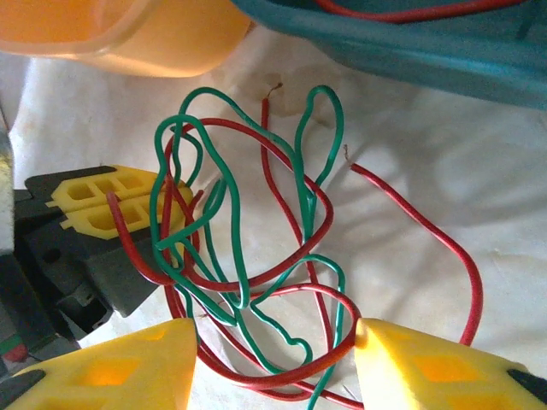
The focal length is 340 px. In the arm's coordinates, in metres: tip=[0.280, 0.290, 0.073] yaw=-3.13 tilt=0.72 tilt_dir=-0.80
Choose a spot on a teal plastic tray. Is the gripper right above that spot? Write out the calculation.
Teal plastic tray: at (489, 55)
Going straight down, the gripper lands at: (343, 298)
Gap right in the image: about 0.052 m
Gap up in the image: about 0.063 m
Image right, in the arm's axes = (cos(yaw), sin(yaw)) = (cos(-3.13), sin(-3.13)) = (-1.000, -0.012)
Image up, in the arm's axes = (-sin(yaw), cos(yaw)) = (0.012, -1.000)
Move = gap right * image right + gap up * image up = 0.052 * (-1.000, -0.012) + 0.063 * (0.012, -1.000) = (-0.051, -0.064) m
Target = tip + move = (0.280, 0.290) + (-0.051, -0.064) = (0.229, 0.226) m
Distance to move = sqrt((-0.051)^2 + (-0.064)^2) = 0.082 m
Lined up (within 0.02 m)? 0.082 >= 0.02, so no
